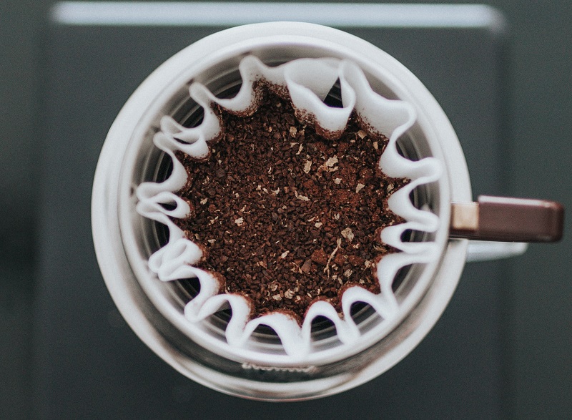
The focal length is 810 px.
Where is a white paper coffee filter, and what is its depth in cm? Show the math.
Location: (325, 120)
Opposite edges: (203, 322), (364, 75)
Span in the image = √((364 - 203)² + (322 - 75)²) = 295 px
Actual span ≈ 9.5 cm
Distance from the camera = focal length · actual span / span in the image = 810 · 9.5 / 295 = 26.1 cm
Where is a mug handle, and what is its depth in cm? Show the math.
Location: (505, 225)
Opposite edges: (449, 230), (563, 221)
Span in the image = √((563 - 449)² + (230 - 221)²) = 114 px
Actual span ≈ 3.3 cm
Distance from the camera = focal length · actual span / span in the image = 810 · 3.3 / 114 = 23.4 cm
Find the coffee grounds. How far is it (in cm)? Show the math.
Location: (289, 209)
Opposite edges: (177, 153), (377, 260)
Span in the image = √((377 - 177)² + (260 - 153)²) = 227 px
Actual span ≈ 7.9 cm
Distance from the camera = focal length · actual span / span in the image = 810 · 7.9 / 227 = 28.2 cm
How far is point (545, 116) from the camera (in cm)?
34.4
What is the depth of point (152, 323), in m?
0.263
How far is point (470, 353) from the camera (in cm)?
31.1
